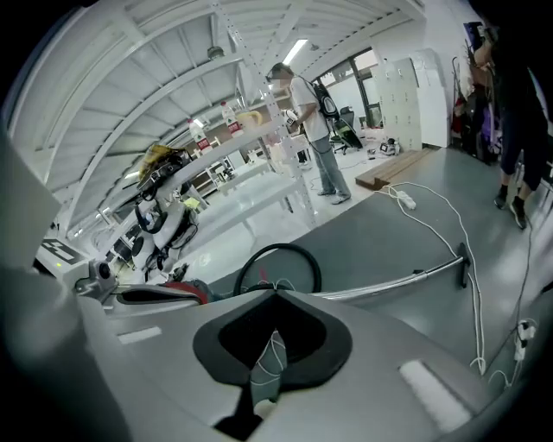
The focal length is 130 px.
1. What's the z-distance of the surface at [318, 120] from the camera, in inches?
~44.1 inches
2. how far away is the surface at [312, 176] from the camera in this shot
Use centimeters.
~254.6 centimeters
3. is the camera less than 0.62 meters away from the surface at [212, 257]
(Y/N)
N
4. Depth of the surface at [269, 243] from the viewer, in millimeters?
~1185 millimeters
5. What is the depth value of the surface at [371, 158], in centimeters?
~220.3 centimeters
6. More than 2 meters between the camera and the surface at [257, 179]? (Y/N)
N
